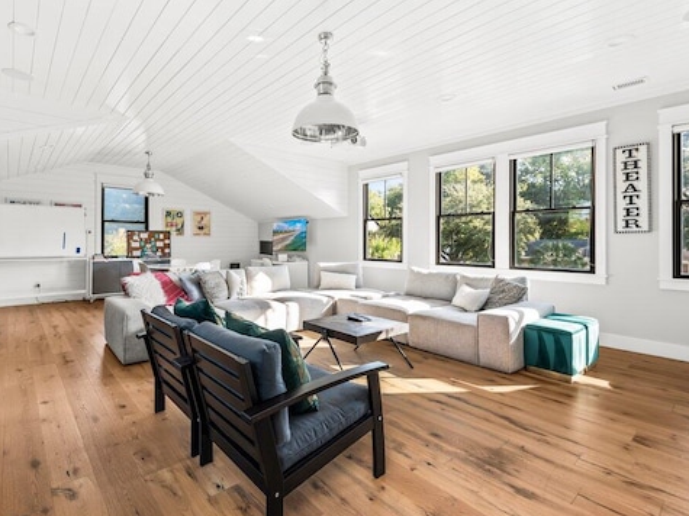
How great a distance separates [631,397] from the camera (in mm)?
3173

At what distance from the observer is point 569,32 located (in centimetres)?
288

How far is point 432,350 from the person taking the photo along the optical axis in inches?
166

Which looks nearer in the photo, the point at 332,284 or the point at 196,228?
the point at 332,284

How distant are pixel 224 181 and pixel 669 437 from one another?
6.94 m

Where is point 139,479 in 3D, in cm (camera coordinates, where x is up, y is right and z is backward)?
(-110, -102, -190)

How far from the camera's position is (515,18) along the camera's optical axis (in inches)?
104

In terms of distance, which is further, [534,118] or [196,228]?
[196,228]

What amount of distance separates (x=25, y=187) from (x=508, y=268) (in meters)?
7.81

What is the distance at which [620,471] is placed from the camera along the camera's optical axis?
2.18 metres

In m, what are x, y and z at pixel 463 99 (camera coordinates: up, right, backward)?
(1.61, 1.18, -4.16)

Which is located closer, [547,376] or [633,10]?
[633,10]

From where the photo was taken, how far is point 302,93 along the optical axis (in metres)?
3.84

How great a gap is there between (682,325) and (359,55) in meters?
3.91

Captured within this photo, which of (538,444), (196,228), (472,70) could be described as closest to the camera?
(538,444)

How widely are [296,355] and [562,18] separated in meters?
2.70

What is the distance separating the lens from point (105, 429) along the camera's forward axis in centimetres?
237

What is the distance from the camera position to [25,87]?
10.0ft

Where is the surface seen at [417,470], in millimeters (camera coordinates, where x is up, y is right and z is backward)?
(-1098, 363, -2102)

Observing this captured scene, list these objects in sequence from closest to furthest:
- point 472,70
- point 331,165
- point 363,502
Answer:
point 363,502 < point 472,70 < point 331,165

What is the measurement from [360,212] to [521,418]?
4678 mm

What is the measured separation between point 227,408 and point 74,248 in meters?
6.82

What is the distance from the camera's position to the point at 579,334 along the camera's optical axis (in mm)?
3550
